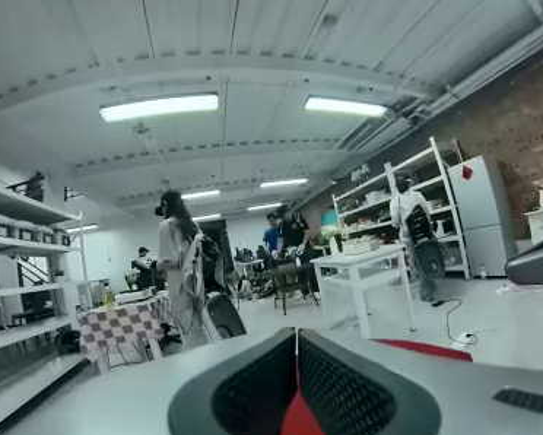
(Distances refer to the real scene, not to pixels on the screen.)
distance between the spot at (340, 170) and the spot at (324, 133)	1.32 m
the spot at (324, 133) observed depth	4.14 m
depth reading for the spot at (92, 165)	3.30 m
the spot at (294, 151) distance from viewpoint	4.28 m
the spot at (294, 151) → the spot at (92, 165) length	3.70 m
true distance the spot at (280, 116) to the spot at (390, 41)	1.87 m
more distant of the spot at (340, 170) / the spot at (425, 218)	the spot at (340, 170)
